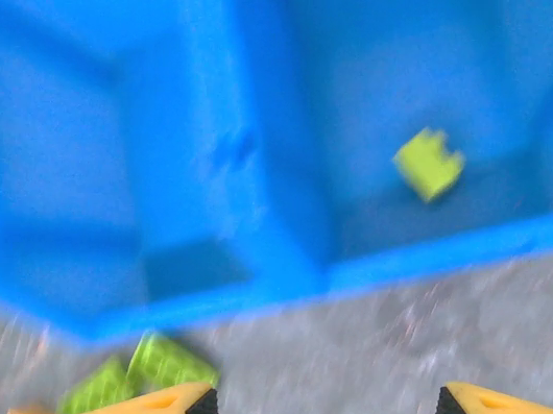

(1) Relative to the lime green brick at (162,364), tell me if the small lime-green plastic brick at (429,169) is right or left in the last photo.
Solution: right
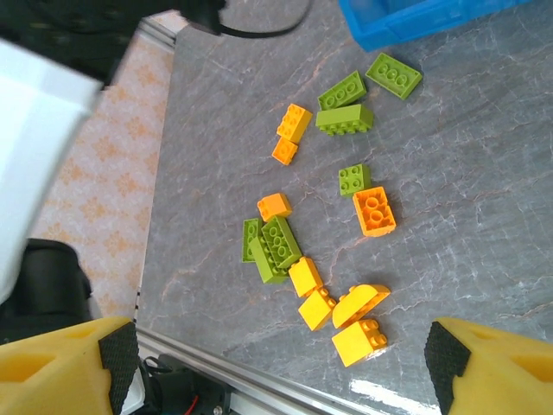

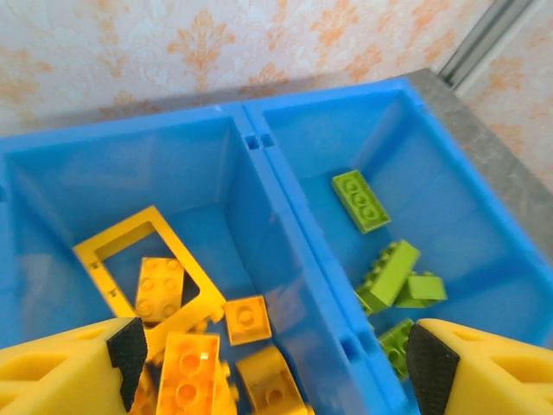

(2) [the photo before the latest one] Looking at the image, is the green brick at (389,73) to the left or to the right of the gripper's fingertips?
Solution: right
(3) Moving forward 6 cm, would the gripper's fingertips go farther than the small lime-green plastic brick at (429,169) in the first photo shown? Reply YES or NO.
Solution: NO.
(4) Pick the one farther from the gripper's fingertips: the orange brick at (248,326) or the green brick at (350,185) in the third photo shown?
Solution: green brick
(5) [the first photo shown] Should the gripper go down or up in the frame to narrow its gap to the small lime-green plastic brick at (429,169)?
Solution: up
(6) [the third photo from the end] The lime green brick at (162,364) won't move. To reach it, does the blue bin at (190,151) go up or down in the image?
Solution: down
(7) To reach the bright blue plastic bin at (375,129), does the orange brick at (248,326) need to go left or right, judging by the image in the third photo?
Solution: right
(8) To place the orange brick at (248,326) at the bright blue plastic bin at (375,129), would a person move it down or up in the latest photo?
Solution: up
